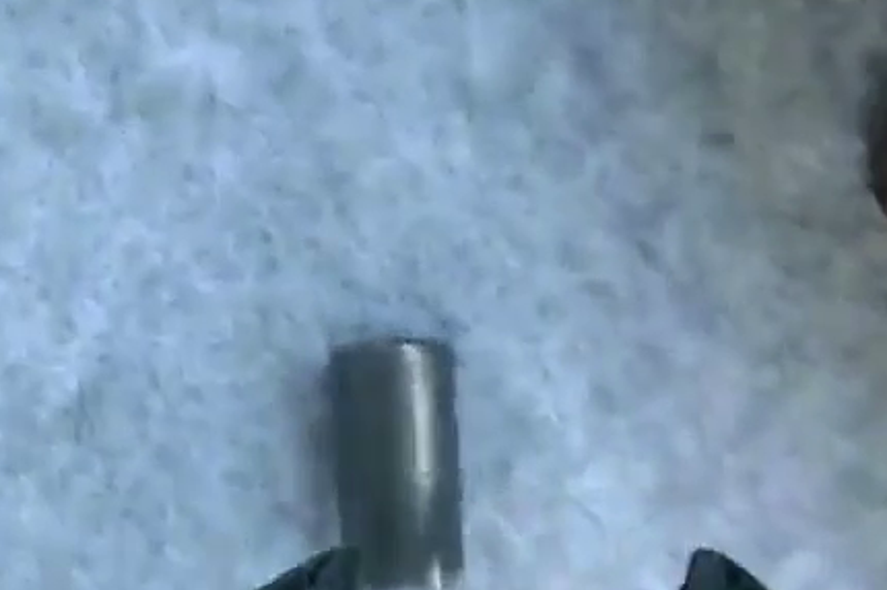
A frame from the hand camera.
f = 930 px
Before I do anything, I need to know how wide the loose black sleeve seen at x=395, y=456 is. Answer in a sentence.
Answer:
The loose black sleeve seen at x=395, y=456 has a width of 19 millimetres.
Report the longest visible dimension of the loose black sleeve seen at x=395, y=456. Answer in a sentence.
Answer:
The maximum extent of the loose black sleeve seen at x=395, y=456 is roughly 37 millimetres.
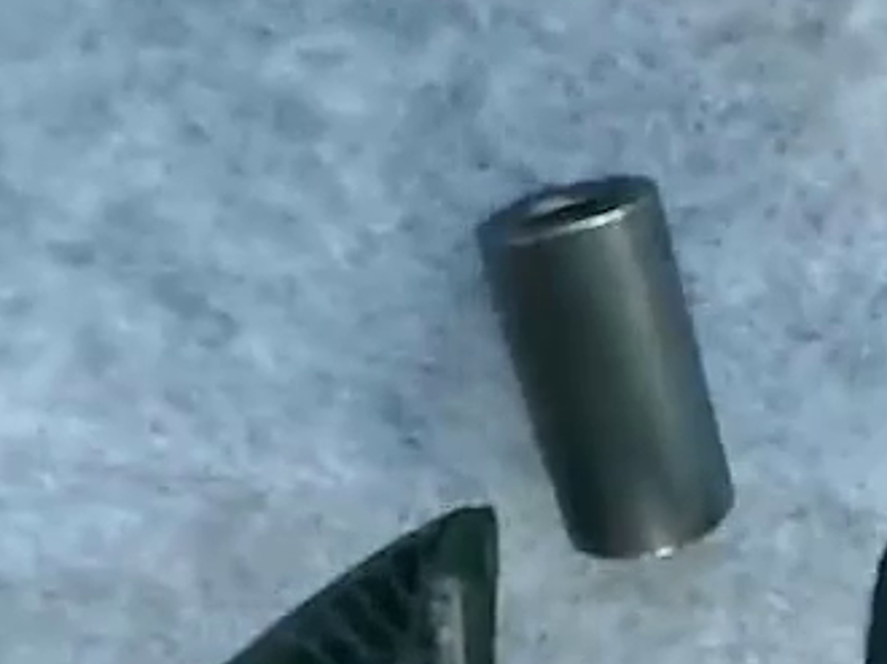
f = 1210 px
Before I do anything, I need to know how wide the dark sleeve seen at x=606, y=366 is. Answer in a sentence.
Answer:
The dark sleeve seen at x=606, y=366 has a width of 18 millimetres.
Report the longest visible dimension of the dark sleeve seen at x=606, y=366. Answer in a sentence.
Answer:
The maximum extent of the dark sleeve seen at x=606, y=366 is roughly 38 millimetres.
